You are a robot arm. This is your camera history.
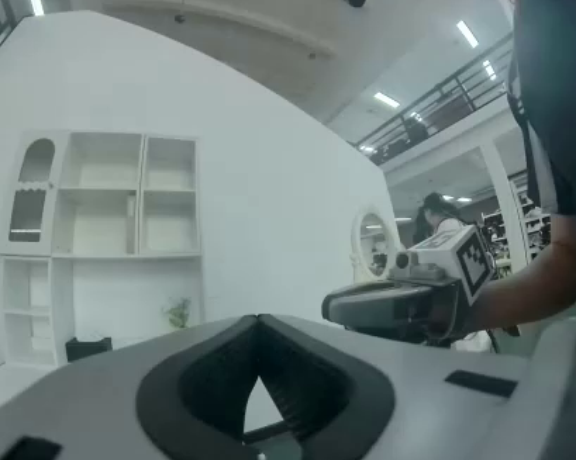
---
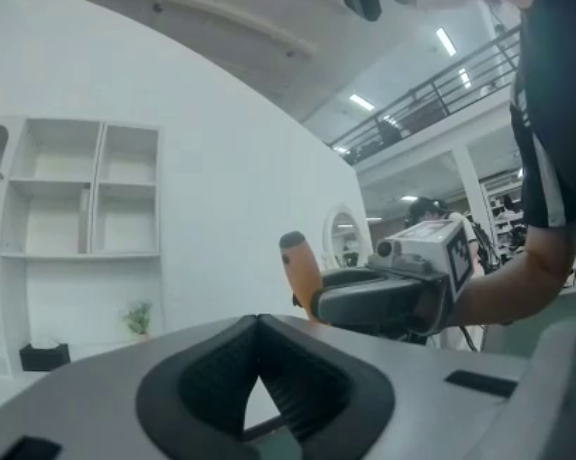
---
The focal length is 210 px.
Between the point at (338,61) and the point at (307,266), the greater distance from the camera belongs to the point at (338,61).
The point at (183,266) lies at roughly 1.1 m from the camera.
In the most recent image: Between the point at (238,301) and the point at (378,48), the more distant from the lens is the point at (378,48).
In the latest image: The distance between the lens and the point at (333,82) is 5.1 m.
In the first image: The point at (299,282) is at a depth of 1.5 m.
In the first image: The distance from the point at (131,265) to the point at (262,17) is 5.8 m.
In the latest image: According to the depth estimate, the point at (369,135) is 5.6 m from the camera.
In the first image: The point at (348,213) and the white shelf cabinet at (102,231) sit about 1.9 m from each other.
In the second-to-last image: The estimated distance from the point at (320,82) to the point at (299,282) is 6.0 m.
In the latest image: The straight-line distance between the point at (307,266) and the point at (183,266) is 1.1 m.
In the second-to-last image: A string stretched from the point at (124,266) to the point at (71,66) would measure 1.6 m.
